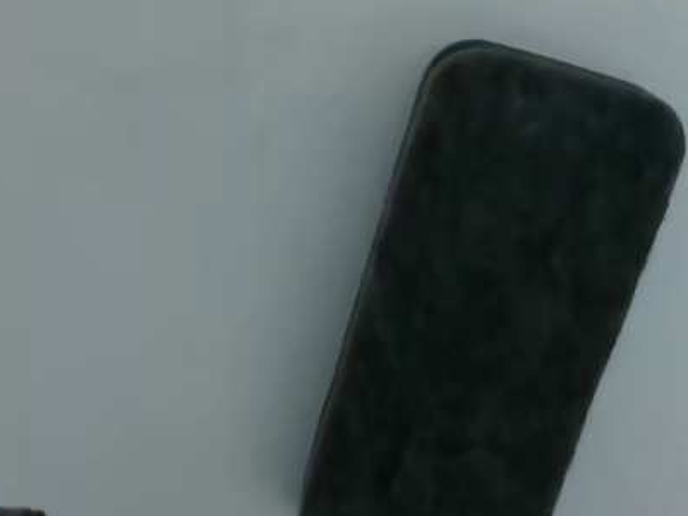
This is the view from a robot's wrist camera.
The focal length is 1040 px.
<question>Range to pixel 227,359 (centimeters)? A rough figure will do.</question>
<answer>Pixel 227,359 sits about 23 cm away.</answer>
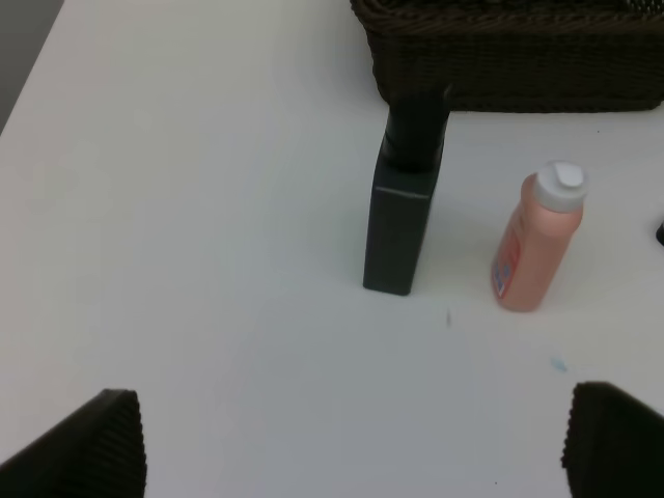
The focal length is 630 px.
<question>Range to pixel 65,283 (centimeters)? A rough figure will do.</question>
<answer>Pixel 65,283 sits about 44 cm away.</answer>
